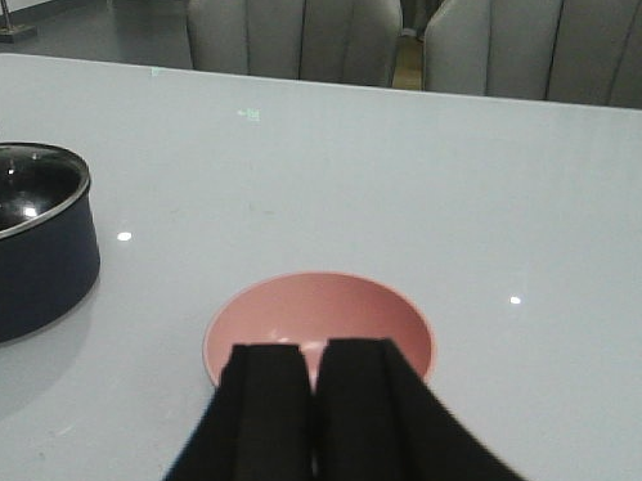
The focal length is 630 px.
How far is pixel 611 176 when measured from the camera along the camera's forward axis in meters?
0.679

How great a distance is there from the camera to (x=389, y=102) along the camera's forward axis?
0.876 metres

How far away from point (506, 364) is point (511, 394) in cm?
2.7

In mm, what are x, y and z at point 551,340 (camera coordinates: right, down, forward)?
(163, 70, 460)

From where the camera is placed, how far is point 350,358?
10.4 centimetres

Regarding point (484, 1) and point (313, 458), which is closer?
point (313, 458)

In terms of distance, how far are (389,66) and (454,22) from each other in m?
0.149

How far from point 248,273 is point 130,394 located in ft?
0.492

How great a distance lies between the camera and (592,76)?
3.951 ft

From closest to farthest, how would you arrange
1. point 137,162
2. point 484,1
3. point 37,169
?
point 37,169
point 137,162
point 484,1

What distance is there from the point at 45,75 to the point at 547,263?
2.658ft

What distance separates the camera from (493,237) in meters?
0.576

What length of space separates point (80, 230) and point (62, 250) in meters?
0.024

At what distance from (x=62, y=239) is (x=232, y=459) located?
0.399 meters

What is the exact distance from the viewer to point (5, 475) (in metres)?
0.358

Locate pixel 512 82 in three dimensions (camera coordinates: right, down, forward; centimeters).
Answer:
(38.0, -31.3, 126.6)

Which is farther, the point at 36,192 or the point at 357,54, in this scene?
the point at 357,54

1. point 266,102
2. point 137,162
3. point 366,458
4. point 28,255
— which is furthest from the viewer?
point 266,102

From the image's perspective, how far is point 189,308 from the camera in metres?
0.486

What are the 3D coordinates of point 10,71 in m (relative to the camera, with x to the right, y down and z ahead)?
(-0.498, -0.271, 0.998)

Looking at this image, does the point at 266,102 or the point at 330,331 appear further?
the point at 266,102

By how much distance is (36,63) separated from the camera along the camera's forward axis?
40.64 inches

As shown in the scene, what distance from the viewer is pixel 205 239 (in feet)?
1.869
